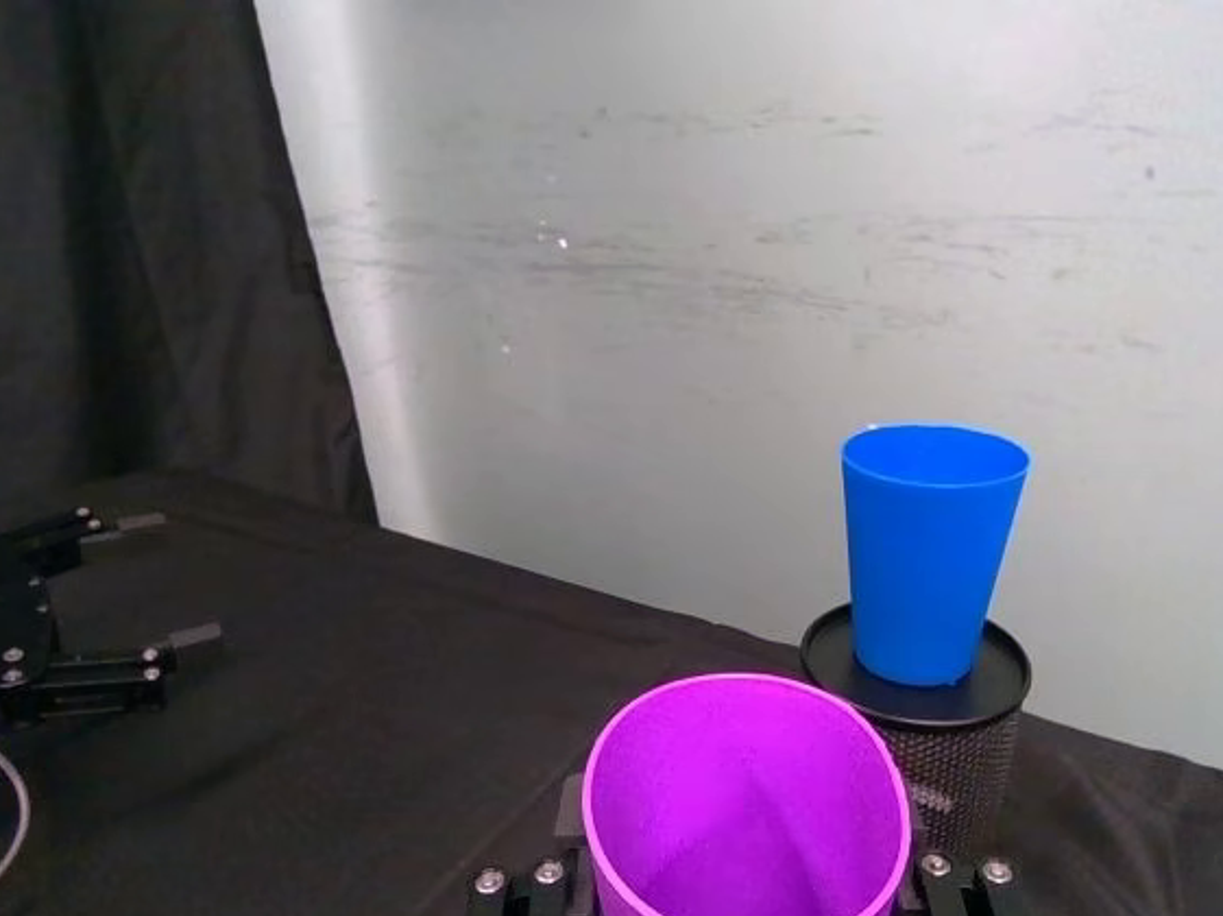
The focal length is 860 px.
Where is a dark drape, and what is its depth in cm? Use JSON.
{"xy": [153, 321], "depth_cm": 80.9}
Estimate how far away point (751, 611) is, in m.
0.898
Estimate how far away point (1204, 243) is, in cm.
57.9
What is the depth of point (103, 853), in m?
0.370
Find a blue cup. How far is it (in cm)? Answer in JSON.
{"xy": [931, 491], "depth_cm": 27.0}
